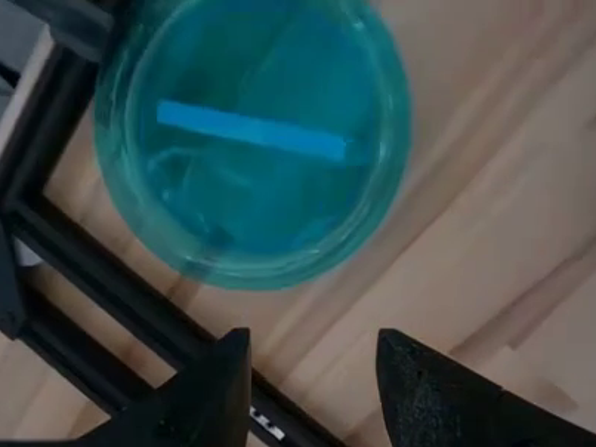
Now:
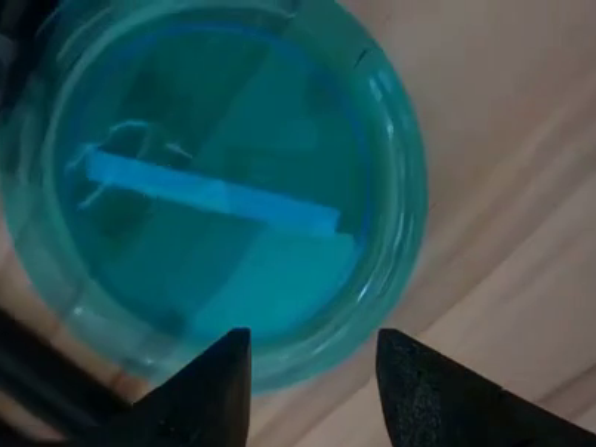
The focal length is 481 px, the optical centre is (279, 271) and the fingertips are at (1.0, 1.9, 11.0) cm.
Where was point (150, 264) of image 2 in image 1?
[203, 188]
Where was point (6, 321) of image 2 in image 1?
[93, 238]
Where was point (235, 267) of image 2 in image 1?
[268, 187]
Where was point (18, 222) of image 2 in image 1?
[106, 160]
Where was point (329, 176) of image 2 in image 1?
[338, 111]
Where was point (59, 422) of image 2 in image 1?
[130, 321]
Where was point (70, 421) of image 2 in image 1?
[139, 320]
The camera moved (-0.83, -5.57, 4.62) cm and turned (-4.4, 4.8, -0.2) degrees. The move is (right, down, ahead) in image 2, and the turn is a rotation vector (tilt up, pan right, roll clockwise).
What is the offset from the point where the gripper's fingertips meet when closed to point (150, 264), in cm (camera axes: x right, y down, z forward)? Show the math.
In image 1: (203, 188)
Lens distortion: small
Corrected for the turn = (203, 188) rotated by (4.4, -4.8, 0.2) degrees = (160, 147)
Parallax in y = 147 − 264 = -117 px
Pixels from centre = 147 − 271 = -124 px
Depth = (focal length × move down − pixels from centre × move ahead) ÷ parallax = (481 × (-5.57) − (-124) × 4.62) ÷ (-117) = (-2679.17 − (-572.88)) ÷ (-117) = -2106.29 ÷ (-117) = 18.0 cm
Right of the camera = (x − centre x) × depth ÷ focal length = (150 − 279) × 18.0 ÷ 481 = -4.8 cm
Down from the camera = (y − centre y) × depth ÷ focal length = (264 − 271) × 18.0 ÷ 481 = -0.3 cm
Offset = (right, down, depth) − fingertips = (-4.8, -0.3, 18.0) − (1.0, 1.9, 11.0) = (-5.8, -2.2, 7.0) cm
Between the fingers? no
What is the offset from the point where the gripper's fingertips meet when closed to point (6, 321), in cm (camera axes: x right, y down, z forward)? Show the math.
In image 1: (93, 238)
Lens distortion: small
Corrected for the turn = (93, 238) rotated by (4.4, -4.8, 0.2) degrees = (43, 198)
Parallax in y = 198 − 321 = -123 px
Pixels from centre = 198 − 271 = -73 px
Depth = (focal length × move down − pixels from centre × move ahead) ÷ parallax = (481 × (-5.57) − (-73) × 4.62) ÷ (-123) = (-2679.17 − (-337.26)) ÷ (-123) = -2341.91 ÷ (-123) = 19.0 cm
Right of the camera = (x − centre x) × depth ÷ focal length = (6 − 279) × 19.0 ÷ 481 = -10.8 cm
Down from the camera = (y − centre y) × depth ÷ focal length = (321 − 271) × 19.0 ÷ 481 = 2.0 cm
Offset = (right, down, depth) − fingertips = (-10.8, 2.0, 19.0) − (1.0, 1.9, 11.0) = (-11.8, 0.1, 8.0) cm
Between the fingers? no
